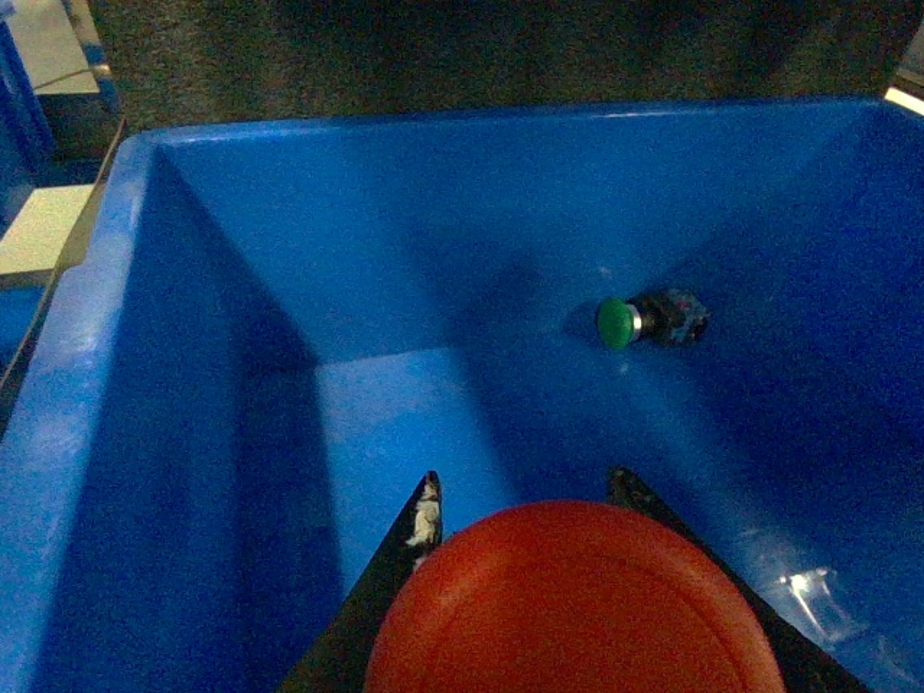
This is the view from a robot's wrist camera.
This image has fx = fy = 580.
To look directly at the green button at pixel column 650, row 319, should a person sharing the camera's viewpoint turn right or left?
Right
With depth measured from the camera, does `depth(the green button at pixel column 650, row 319) > depth(the wide red cap at pixel column 578, row 614)` hold?
Yes
